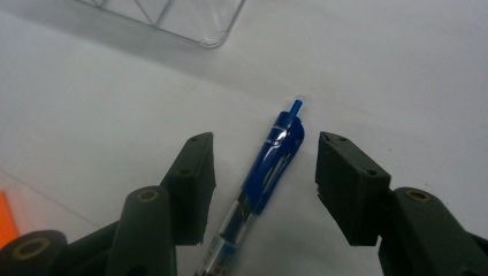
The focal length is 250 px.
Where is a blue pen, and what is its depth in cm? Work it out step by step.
Location: (280, 147)
Edges: (243, 184), (268, 198)
Apparent span = sqrt((268 - 243)**2 + (198 - 184)**2) = 29 px
True span ~ 1.4 cm
Depth = focal length * true span / apparent span = 250 * 1.4 / 29 = 12.1 cm
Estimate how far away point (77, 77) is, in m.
0.150
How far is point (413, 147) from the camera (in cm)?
12.2
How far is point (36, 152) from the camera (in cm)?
14.3
